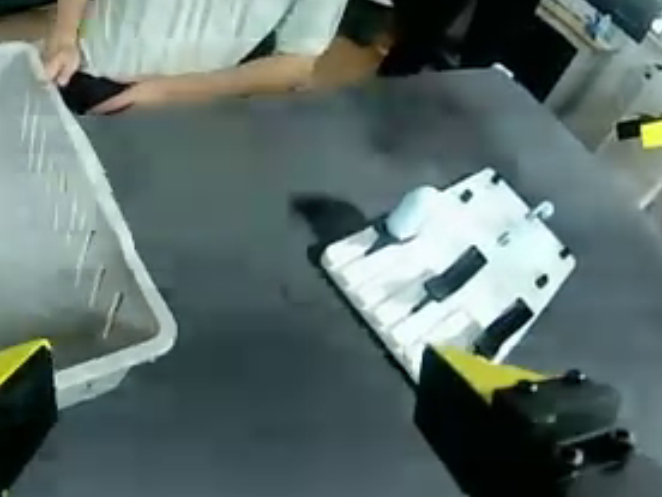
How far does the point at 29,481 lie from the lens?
0.668 ft

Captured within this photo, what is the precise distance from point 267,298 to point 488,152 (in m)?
0.407

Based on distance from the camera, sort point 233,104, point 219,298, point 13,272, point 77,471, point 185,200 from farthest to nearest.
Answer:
1. point 233,104
2. point 185,200
3. point 219,298
4. point 13,272
5. point 77,471

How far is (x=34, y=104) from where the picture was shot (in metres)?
0.275

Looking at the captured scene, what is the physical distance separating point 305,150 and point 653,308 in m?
0.517

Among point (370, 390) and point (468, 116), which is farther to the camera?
point (468, 116)

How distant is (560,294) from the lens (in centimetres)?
50.2

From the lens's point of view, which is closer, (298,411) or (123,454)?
(123,454)

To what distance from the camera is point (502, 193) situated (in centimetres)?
56.1

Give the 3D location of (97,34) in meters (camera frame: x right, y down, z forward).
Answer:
(-0.341, -0.312, 0.639)

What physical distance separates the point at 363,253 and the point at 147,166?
0.183 m

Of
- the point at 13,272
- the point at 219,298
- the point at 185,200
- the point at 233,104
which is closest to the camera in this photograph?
the point at 13,272

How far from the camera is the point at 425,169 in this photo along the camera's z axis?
1.749 feet

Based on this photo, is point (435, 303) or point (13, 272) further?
point (435, 303)

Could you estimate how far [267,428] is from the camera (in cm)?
28.7

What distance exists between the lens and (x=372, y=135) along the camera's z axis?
53.1 cm

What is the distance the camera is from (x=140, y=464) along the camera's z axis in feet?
0.783

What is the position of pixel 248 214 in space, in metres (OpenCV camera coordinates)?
(-0.064, -0.026, 0.385)

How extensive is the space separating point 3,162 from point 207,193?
0.158 m

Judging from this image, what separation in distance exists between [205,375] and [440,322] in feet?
0.620

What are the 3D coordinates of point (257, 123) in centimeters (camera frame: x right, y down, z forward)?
(-6.8, -11.7, 46.3)

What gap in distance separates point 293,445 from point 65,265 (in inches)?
6.94

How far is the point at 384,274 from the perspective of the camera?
1.303 ft
